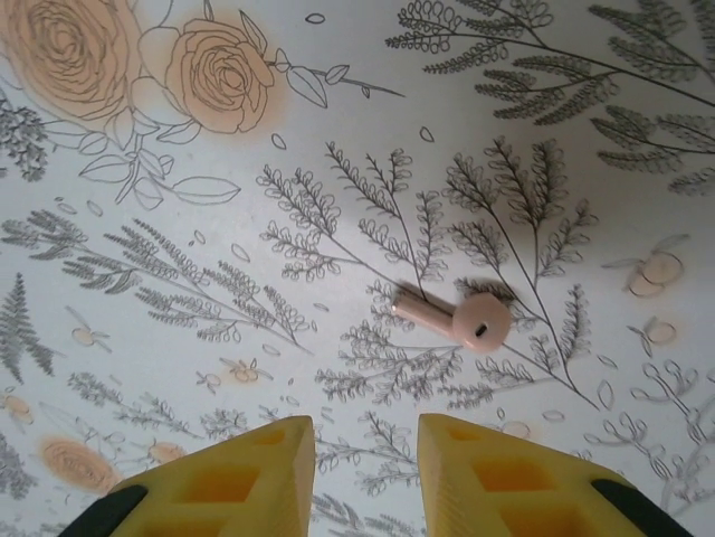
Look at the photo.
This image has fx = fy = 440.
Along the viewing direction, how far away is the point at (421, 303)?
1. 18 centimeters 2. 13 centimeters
2

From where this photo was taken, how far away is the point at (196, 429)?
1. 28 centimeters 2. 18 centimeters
2

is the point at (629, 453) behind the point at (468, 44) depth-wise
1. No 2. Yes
2

